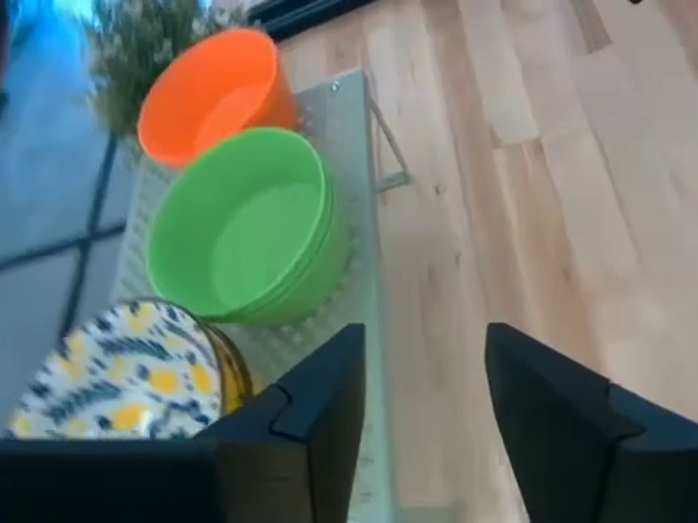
delta depth the surface at x=500, y=253 vs the patterned bowl at x=135, y=369? Report lengths in cm.

Approximately 14.8 cm.

Check: the surface at x=566, y=368 nearer than 10 cm to camera?

Yes.

Tell me the distance from the camera to the surface at x=697, y=345. Report lengths in cm.

Approximately 30.2 cm.

How far is the surface at x=214, y=320 from me, looking through this camera? Report lengths in cm.

Approximately 24.1 cm.

How far away from the viewer does the surface at x=448, y=80 sit? Report lengths in cm.

Approximately 50.1 cm.

